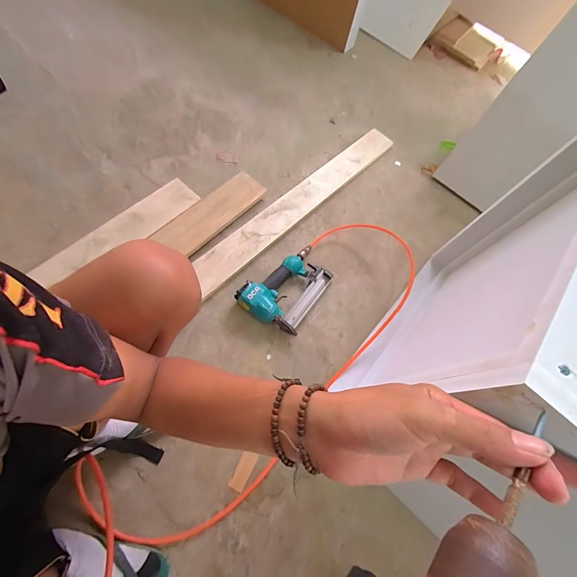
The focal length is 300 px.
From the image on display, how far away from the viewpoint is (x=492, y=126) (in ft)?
3.123

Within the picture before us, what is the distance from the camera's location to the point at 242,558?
0.575 m

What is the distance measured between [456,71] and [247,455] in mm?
2012

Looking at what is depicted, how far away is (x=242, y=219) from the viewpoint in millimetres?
911

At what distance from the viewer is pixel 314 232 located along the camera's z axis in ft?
3.088

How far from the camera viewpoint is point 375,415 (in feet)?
0.603

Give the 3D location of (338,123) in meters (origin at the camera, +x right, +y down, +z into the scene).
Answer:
(0.205, -0.670, 1.223)

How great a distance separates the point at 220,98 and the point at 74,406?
141.8cm

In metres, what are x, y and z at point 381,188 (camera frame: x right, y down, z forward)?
(0.335, -0.360, 1.084)

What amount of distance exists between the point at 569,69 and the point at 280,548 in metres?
1.338

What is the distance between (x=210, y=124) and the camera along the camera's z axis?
1.158 meters

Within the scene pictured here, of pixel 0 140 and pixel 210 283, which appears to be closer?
pixel 210 283

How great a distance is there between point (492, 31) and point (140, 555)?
2.642 metres

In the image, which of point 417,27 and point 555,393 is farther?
point 417,27

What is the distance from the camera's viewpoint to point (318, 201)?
38.90 inches

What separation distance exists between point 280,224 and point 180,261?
22.60 inches

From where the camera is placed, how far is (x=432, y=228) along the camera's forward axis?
1045 millimetres

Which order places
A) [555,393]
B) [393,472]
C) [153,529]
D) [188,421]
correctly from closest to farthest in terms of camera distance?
1. [555,393]
2. [393,472]
3. [188,421]
4. [153,529]

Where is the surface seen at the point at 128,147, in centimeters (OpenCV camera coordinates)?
(-55.0, -48.5, 103.5)

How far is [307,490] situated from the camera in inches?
24.99

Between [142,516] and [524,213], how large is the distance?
988mm

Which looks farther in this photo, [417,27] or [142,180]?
[417,27]

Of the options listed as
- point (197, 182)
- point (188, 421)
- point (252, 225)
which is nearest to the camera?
point (188, 421)
